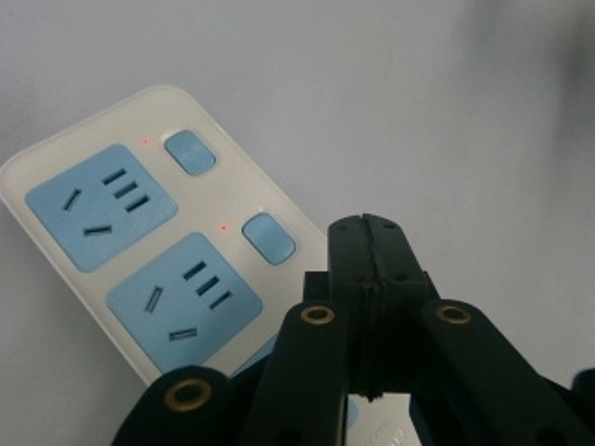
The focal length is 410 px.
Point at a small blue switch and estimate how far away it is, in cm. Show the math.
Pixel: (264, 233)
Opposite edges: (250, 219), (288, 257)
Apparent size = √((288 − 250)² + (257 − 219)²) = 54 px
True size ≈ 1.8 cm
Depth = focal length × true size ÷ apparent size = 410 × 1.8 ÷ 54 = 13.7 cm
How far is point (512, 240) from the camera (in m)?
0.191
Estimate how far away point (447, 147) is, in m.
0.206
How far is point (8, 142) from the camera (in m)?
0.162
